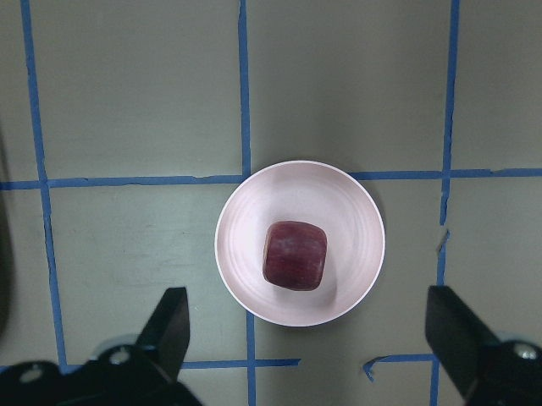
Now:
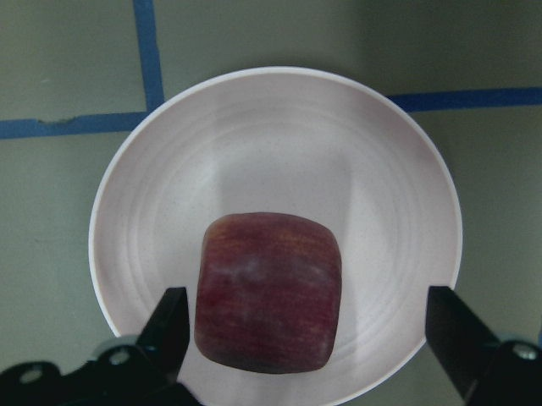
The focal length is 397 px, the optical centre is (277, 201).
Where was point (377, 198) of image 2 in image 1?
[346, 219]
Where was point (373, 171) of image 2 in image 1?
[344, 206]
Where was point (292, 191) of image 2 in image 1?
[306, 214]
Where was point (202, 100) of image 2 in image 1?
[270, 172]
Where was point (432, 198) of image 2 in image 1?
[370, 219]
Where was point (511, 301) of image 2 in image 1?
[417, 277]
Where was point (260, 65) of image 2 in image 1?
[294, 157]
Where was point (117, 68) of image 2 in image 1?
[231, 156]
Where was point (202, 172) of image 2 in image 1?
[265, 203]
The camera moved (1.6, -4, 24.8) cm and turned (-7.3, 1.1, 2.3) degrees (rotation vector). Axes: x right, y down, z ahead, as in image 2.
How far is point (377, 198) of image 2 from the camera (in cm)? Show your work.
Match in image 1: (346, 219)
Lens distortion: small
With the camera's turn undone = (346, 219) rotated by (7.3, -1.1, -2.3) degrees = (338, 166)
Shift in x = 338 - 377 = -39 px
Pixels from centre = 338 - 277 = 61 px
Depth = (focal length * move right - pixels from centre * move ahead) / shift = (397 * 1.6 - 61 * 24.8) / (-39) = (635.2 - 1512.8) / (-39) = -877.6 / (-39) = 22.5 cm
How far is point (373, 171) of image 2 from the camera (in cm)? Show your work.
Match in image 1: (344, 206)
Lens distortion: small
With the camera's turn undone = (344, 206) rotated by (7.3, -1.1, -2.3) degrees = (336, 153)
Shift in x = 336 - 373 = -37 px
Pixels from centre = 336 - 277 = 59 px
Depth = (focal length * move right - pixels from centre * move ahead) / shift = (397 * 1.6 - 59 * 24.8) / (-37) = (635.2 - 1463.2) / (-37) = -828 / (-37) = 22.4 cm
